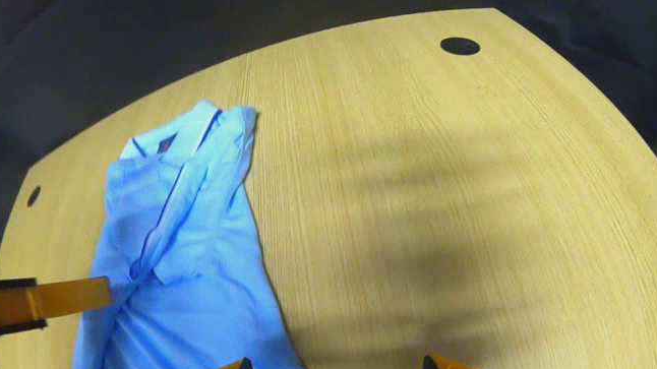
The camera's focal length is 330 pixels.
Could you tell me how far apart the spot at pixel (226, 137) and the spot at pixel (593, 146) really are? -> Roughly 13.8 inches.
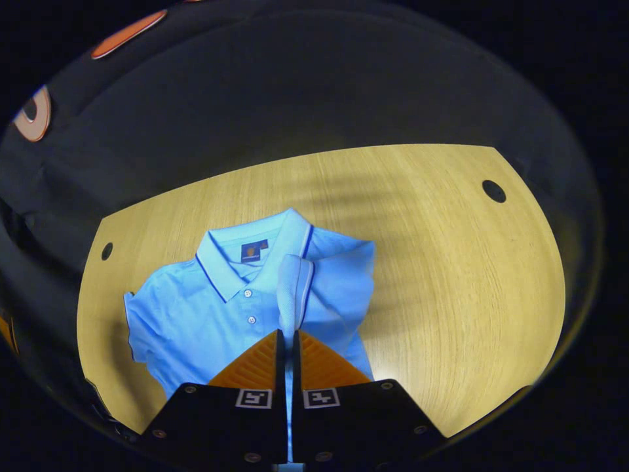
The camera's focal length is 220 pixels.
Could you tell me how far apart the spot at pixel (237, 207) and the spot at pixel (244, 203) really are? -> Roughly 0.5 inches.
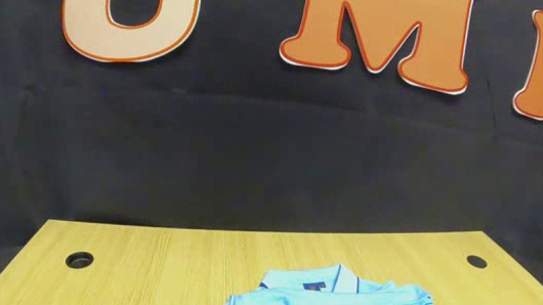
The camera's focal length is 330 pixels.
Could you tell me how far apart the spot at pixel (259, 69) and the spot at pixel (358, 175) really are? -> Roughly 12.0 inches.
